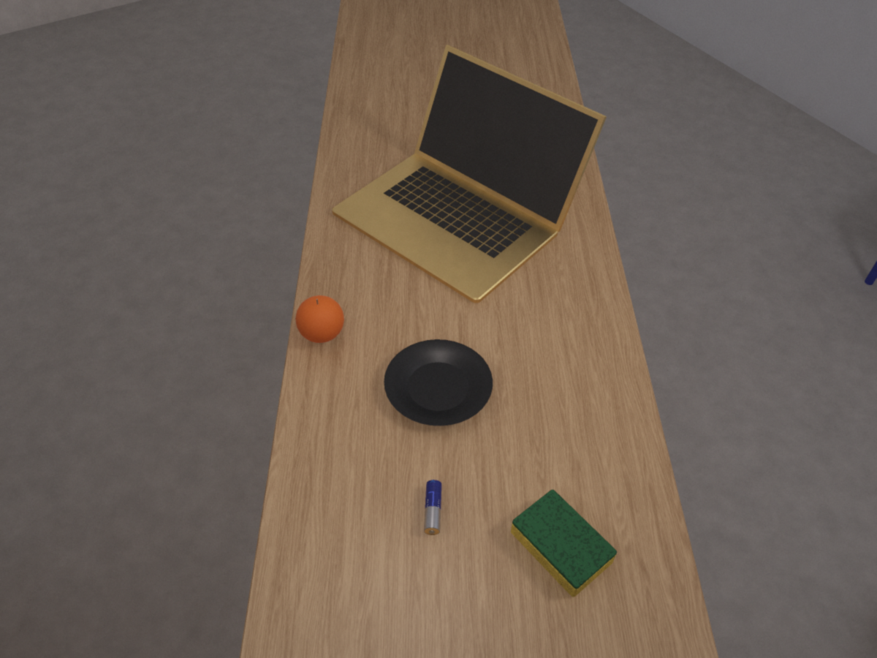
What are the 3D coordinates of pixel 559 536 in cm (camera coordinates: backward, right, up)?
(-96.9, 15.2, -26.0)

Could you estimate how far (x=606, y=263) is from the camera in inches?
52.89

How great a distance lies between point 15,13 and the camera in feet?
11.795

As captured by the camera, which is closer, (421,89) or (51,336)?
(421,89)

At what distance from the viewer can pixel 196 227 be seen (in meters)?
2.748

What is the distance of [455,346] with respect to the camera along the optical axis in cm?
119.3

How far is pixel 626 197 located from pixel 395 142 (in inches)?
61.01

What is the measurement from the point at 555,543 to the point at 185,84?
3015 millimetres

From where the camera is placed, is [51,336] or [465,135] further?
[51,336]

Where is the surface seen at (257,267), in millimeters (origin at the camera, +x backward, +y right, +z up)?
(-2618, -614, 209)

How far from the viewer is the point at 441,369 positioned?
3.861 ft

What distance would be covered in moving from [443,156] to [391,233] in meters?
0.223

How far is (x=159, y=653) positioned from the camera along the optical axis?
1.775 m

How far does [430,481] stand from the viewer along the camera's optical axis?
1.030m

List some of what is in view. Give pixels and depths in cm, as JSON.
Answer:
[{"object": "laptop", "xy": [479, 178], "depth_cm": 145.0}, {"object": "plate", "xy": [438, 382], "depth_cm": 116.0}]

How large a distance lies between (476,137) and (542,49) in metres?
0.526

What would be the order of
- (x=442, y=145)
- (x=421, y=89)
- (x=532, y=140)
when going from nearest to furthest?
(x=532, y=140), (x=442, y=145), (x=421, y=89)

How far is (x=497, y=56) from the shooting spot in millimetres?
1800
